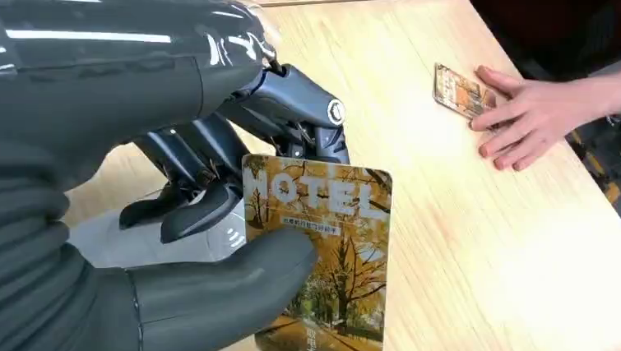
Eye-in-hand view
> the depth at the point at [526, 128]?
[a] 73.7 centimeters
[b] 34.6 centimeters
[b]
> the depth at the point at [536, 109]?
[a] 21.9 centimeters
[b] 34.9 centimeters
[b]
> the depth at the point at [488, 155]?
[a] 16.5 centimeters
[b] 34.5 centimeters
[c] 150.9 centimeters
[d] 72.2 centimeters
[b]
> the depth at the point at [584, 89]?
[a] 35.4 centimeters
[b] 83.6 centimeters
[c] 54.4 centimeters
[a]
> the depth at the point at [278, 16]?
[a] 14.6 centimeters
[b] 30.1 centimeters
[b]
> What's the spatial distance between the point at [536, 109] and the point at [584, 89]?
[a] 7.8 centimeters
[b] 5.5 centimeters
[b]
